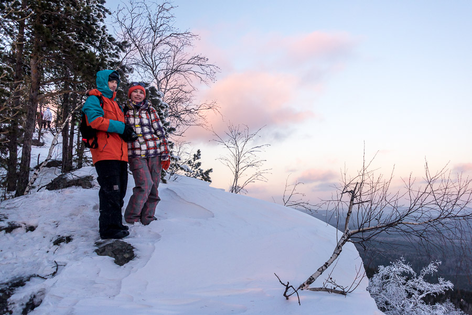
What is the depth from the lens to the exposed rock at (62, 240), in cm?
367.8
